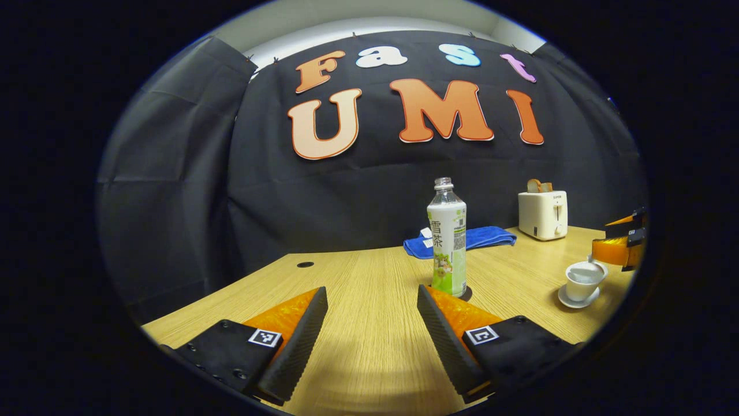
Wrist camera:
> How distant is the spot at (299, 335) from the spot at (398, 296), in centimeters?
Around 29.6 cm.
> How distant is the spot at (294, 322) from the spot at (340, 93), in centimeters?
Around 87.8 cm.
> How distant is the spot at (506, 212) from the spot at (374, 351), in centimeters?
Around 77.9 cm.
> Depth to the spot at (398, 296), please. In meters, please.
The camera is 0.331 m from the spot at (398, 296).
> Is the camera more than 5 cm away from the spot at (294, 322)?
yep
